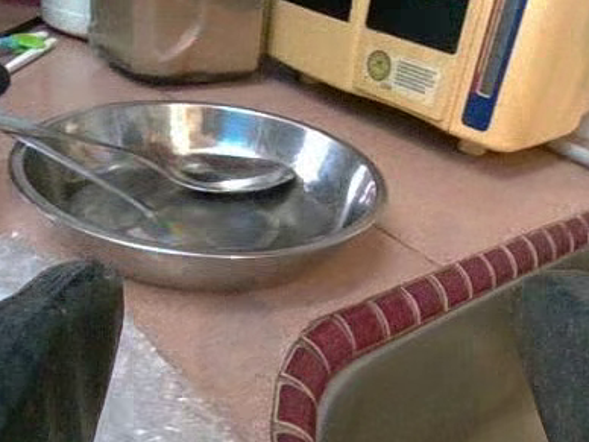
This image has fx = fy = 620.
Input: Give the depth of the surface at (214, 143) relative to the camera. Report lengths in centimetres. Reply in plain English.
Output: The surface at (214, 143) sits 33.9 cm from the camera.
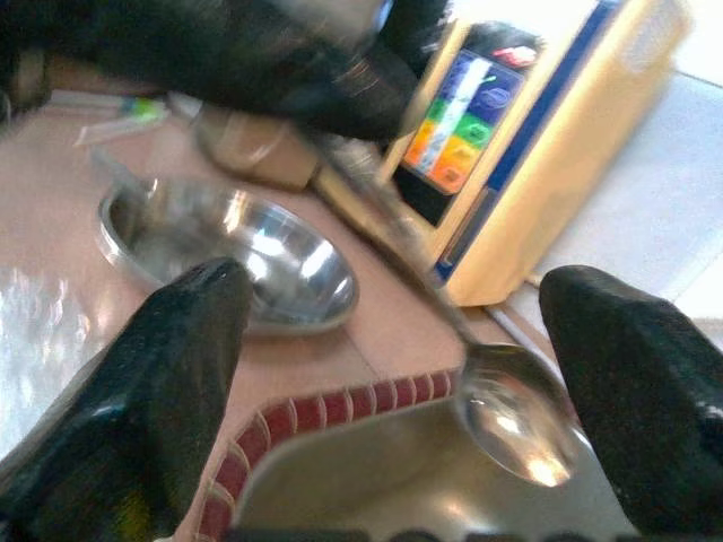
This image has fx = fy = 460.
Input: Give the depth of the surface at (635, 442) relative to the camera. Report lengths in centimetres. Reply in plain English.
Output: The surface at (635, 442) sits 6.9 cm from the camera.
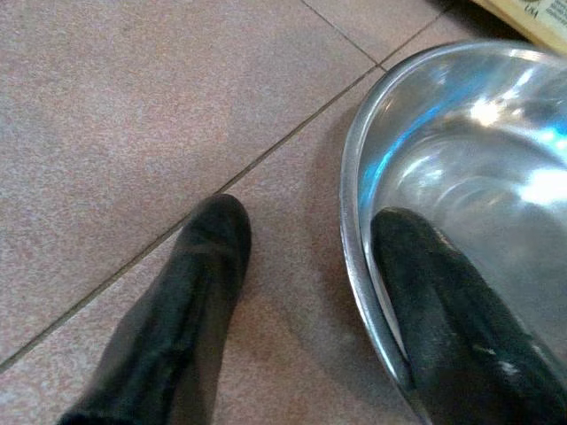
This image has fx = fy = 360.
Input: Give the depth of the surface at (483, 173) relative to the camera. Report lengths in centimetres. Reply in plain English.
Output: The surface at (483, 173) sits 15.0 cm from the camera.
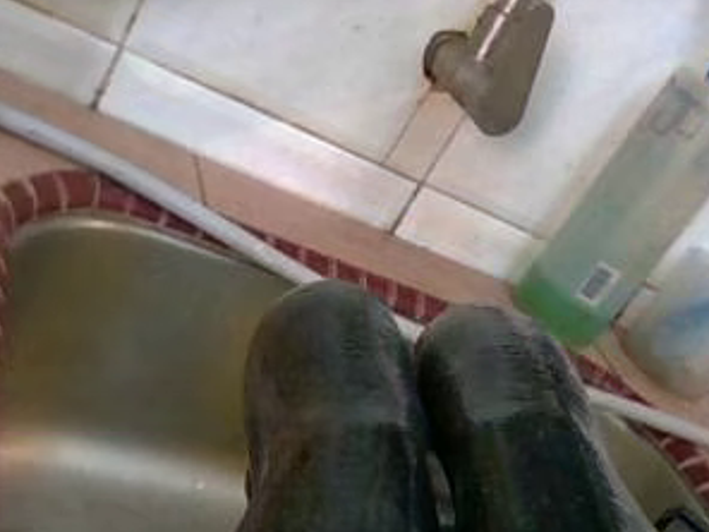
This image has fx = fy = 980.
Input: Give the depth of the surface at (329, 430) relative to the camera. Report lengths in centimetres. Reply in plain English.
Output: The surface at (329, 430) sits 7.1 cm from the camera.
